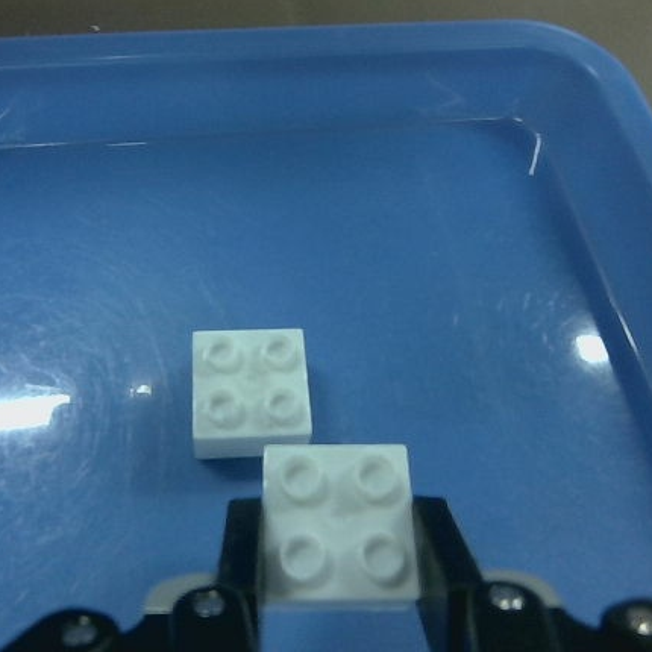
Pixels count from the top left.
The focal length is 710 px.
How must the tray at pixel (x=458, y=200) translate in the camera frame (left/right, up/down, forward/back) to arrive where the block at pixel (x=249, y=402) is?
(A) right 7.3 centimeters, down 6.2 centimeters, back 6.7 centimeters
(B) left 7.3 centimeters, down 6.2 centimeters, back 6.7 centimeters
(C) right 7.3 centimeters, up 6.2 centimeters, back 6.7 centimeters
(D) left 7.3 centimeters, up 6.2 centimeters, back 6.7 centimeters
(B) left 7.3 centimeters, down 6.2 centimeters, back 6.7 centimeters
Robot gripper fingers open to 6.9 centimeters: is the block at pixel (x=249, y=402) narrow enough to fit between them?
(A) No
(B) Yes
(B) Yes
